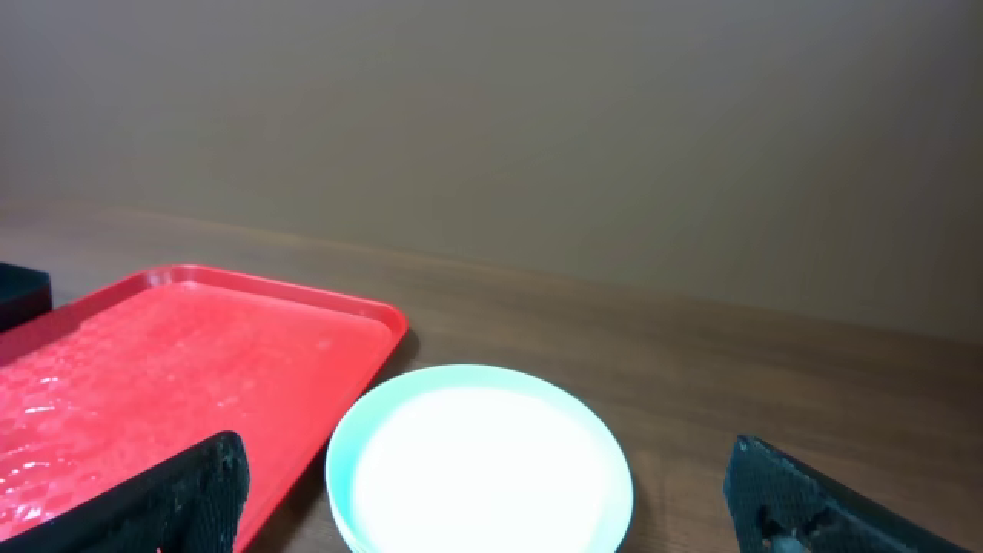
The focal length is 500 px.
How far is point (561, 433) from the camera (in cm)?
35.7
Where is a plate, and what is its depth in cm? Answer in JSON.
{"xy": [476, 466], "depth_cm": 32.7}
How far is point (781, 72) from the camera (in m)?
0.487
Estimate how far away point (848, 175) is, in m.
0.514
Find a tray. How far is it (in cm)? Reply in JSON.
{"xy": [195, 352], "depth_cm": 41.8}
